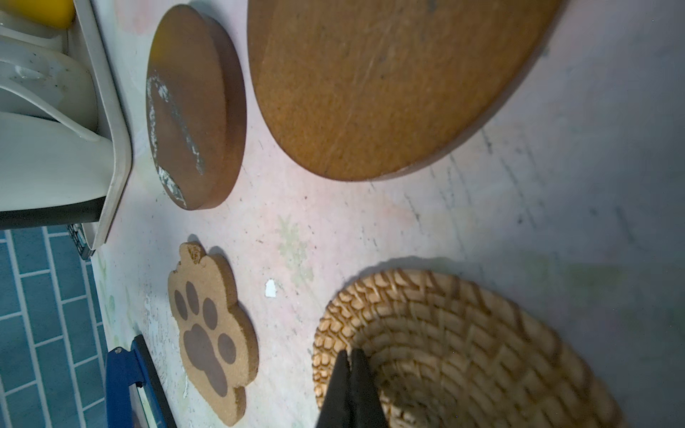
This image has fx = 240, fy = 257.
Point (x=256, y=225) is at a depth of 13.6 cm.
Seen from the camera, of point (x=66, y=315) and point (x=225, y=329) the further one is point (x=66, y=315).
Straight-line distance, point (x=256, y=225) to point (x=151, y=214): 17.0 cm.
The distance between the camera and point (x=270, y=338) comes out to 14.1 cm.
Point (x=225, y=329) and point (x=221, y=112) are 12.4 cm apart.
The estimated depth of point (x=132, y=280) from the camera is 30.5 cm.
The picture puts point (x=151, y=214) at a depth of 23.3 cm.
